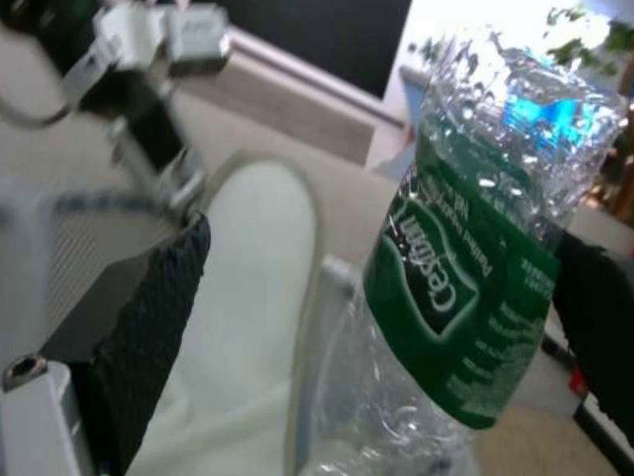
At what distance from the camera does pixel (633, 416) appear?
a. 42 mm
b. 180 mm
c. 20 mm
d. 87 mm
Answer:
d
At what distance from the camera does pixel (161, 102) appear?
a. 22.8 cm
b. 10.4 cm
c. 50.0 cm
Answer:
a
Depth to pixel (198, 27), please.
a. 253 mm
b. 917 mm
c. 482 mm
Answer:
a
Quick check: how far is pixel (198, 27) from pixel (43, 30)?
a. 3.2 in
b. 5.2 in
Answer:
a
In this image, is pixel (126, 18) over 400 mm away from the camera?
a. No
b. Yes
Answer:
a
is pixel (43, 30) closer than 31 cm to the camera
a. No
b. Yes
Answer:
b
